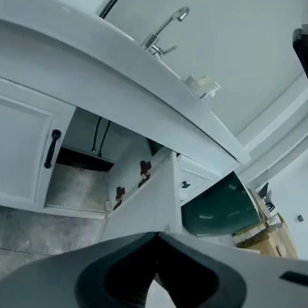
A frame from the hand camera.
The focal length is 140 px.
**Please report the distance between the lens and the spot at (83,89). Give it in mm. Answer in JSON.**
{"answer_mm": 217}

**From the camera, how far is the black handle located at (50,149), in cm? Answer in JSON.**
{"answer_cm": 26}

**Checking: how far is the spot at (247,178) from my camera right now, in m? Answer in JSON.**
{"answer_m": 2.11}

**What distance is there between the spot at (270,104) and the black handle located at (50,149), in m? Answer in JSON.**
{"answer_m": 1.81}

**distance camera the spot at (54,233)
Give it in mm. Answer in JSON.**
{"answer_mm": 539}

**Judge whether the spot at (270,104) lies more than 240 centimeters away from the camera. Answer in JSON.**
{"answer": false}

